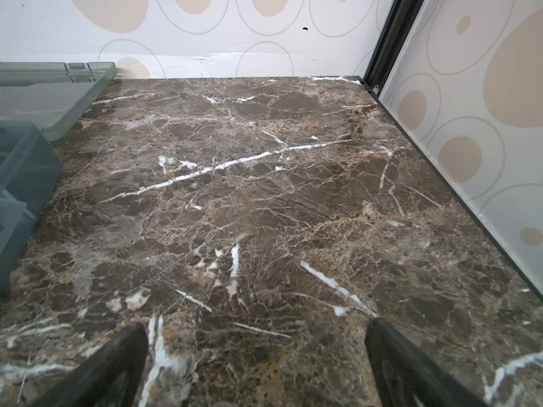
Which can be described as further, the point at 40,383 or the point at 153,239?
the point at 153,239

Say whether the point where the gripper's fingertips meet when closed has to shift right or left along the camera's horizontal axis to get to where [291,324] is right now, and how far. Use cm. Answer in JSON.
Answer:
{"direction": "right", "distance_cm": 1.9}

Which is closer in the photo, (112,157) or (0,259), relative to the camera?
(0,259)

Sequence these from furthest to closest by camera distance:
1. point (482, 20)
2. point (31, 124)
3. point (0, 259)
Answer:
point (482, 20) > point (31, 124) > point (0, 259)

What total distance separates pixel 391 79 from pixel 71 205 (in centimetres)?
50.4

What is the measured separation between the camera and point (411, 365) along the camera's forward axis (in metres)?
0.073

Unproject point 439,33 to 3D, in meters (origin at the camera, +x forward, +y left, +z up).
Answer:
(0.337, -0.235, 0.224)

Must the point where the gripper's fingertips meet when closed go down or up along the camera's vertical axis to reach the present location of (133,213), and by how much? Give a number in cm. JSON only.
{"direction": "up", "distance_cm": 4.2}

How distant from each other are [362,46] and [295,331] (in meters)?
0.444

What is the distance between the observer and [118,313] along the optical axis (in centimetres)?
14.9

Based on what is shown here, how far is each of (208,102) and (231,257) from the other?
0.222 meters

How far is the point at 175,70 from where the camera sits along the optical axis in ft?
1.224

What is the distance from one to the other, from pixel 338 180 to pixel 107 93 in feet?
1.065

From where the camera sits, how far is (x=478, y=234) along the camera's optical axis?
225 mm

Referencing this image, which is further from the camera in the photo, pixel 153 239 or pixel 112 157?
pixel 112 157

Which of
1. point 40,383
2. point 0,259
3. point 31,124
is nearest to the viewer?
point 40,383

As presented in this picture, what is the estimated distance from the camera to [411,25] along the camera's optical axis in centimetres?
37.2

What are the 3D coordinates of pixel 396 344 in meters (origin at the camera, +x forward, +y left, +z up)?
(0.080, -0.042, -0.044)

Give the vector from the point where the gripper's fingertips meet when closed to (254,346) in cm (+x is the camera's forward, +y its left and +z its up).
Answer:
(5.4, 0.5, -3.7)

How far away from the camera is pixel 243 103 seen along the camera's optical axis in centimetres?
31.9

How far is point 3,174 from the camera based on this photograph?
0.479ft

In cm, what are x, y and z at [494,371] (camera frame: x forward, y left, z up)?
(15.9, -14.4, -10.2)

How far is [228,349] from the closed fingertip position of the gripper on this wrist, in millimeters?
67

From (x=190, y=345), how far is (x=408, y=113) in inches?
17.24

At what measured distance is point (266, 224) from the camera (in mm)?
206

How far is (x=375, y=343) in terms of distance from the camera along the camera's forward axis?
0.093 m

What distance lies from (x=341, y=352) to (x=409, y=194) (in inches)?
6.52
